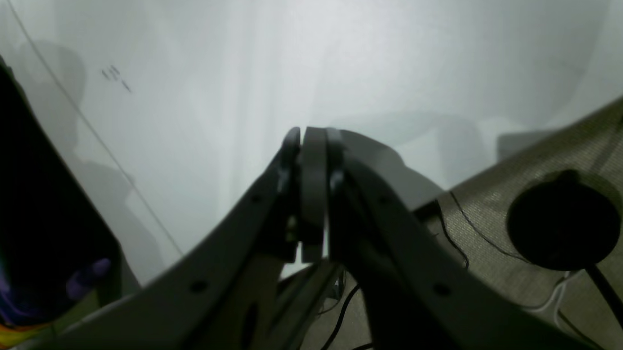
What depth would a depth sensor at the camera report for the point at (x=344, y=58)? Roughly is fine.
0.11 m, roughly.
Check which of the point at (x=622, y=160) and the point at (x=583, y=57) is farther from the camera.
Probably the point at (x=622, y=160).
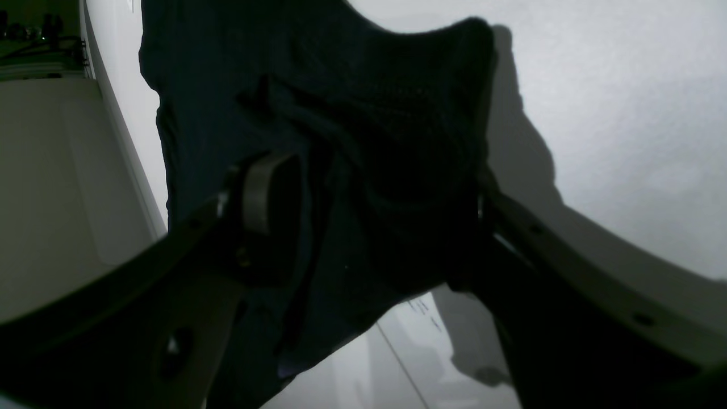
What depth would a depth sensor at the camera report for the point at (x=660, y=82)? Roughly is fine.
0.06 m, roughly.
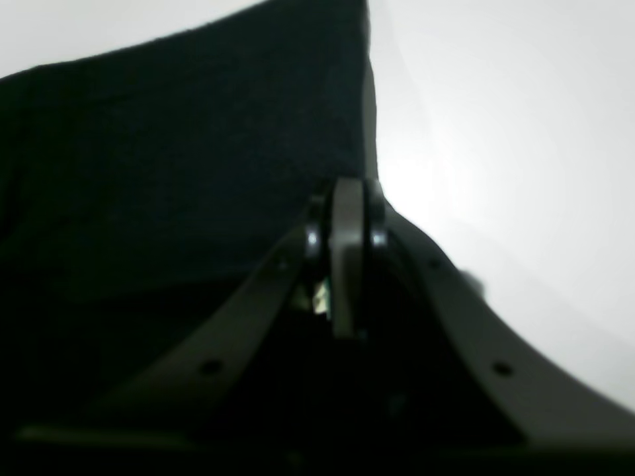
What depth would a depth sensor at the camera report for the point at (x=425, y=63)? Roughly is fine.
0.14 m, roughly.
